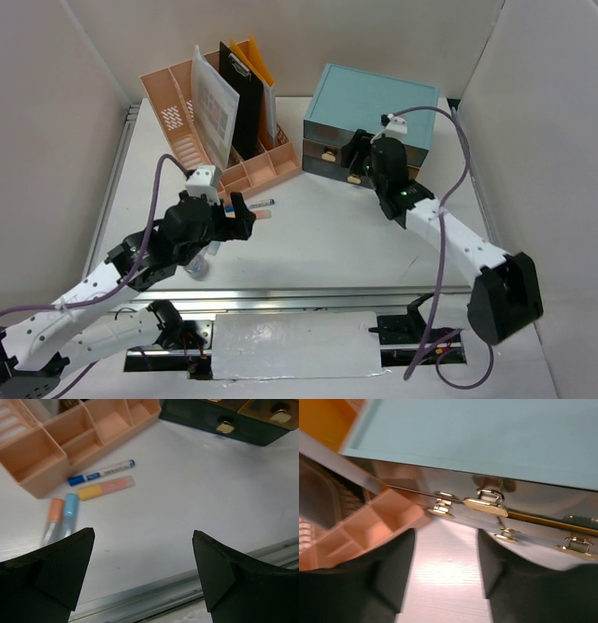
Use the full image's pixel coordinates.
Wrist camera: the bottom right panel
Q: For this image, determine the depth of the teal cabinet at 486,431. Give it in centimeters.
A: 14.0cm
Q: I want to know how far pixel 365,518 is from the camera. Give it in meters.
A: 0.392m
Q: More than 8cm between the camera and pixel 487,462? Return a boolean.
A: True
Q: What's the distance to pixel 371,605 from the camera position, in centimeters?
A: 7.1cm
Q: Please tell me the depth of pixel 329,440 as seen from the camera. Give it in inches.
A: 10.9in
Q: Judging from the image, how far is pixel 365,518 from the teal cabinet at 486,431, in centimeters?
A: 33.9cm
